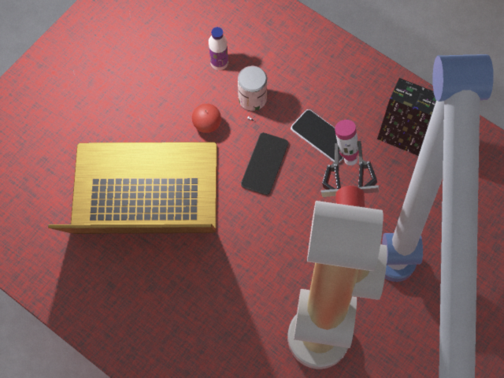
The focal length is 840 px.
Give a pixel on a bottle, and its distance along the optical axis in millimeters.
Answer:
[218,49], 2132 millimeters

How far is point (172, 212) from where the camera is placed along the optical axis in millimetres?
2062

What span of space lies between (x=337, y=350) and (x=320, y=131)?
56.9 centimetres

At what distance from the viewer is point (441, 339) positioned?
133.9 cm

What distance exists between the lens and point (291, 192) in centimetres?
209.5

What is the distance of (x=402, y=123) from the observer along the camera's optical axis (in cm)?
202.1

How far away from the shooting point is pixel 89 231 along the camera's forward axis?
6.423 ft

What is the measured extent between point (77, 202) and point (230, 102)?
0.471 metres

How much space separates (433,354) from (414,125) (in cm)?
54.1

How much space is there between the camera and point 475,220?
4.369ft

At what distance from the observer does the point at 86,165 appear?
6.927 feet

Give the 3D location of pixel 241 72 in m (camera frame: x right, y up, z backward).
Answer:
(-0.027, 0.293, -2.100)

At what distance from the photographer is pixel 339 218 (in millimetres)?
1437

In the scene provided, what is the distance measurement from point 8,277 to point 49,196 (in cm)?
22.4

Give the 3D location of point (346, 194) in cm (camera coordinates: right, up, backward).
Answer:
(19.5, -1.2, -172.2)

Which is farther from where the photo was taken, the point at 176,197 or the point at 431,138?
the point at 176,197

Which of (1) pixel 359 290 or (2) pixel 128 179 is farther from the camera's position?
(2) pixel 128 179

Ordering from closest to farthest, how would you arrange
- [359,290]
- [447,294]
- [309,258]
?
[447,294], [309,258], [359,290]
